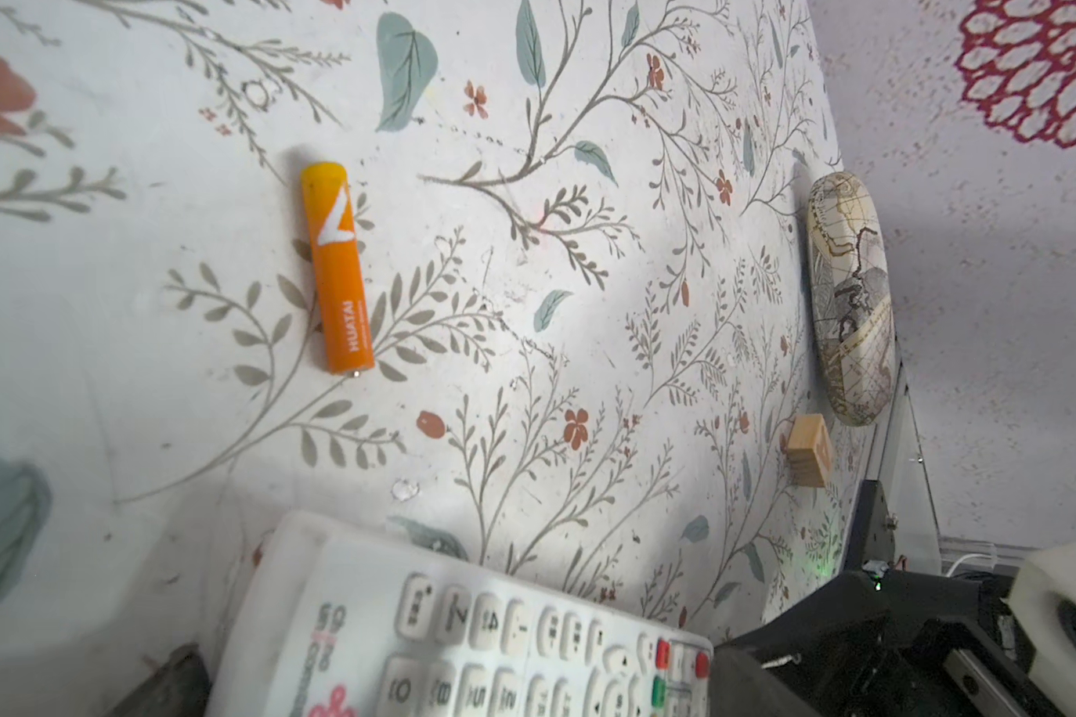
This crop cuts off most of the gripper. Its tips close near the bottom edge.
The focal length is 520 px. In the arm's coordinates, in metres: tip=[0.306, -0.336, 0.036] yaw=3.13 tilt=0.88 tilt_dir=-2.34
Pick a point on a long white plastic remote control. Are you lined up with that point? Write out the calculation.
Long white plastic remote control: at (450, 694)
Going straight down, the gripper lands at: (414, 660)
Gap right in the picture ~ 0.010 m
Gap up in the picture ~ -0.009 m
Picture right, in the arm's axes = (cos(yaw), sin(yaw)) = (cos(3.13), sin(3.13)) = (-1.000, 0.012)
Picture up, in the arm's axes = (-sin(yaw), cos(yaw)) = (-0.012, -1.000)
Move = gap right * picture right + gap up * picture up = 0.010 * (-1.000, 0.012) + (-0.009) * (-0.012, -1.000) = (-0.010, 0.009) m
Target = tip + move = (0.306, -0.336) + (-0.010, 0.009) = (0.296, -0.327) m
Distance to move = sqrt((-0.010)**2 + 0.009**2) = 0.013 m
Lined up (within 0.02 m)? 0.013 < 0.02, so yes
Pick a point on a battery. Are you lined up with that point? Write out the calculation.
Battery: at (325, 179)
Going straight down, the gripper lands at: (414, 660)
Gap right in the picture ~ -0.017 m
Gap up in the picture ~ 0.094 m
Picture right, in the arm's axes = (cos(yaw), sin(yaw)) = (cos(3.13), sin(3.13)) = (-1.000, 0.012)
Picture up, in the arm's axes = (-sin(yaw), cos(yaw)) = (-0.012, -1.000)
Move = gap right * picture right + gap up * picture up = -0.017 * (-1.000, 0.012) + 0.094 * (-0.012, -1.000) = (0.016, -0.094) m
Target = tip + move = (0.306, -0.336) + (0.016, -0.094) = (0.322, -0.430) m
Distance to move = sqrt(0.016**2 + (-0.094)**2) = 0.095 m
Lined up (within 0.02 m)? 0.095 >= 0.02, so no
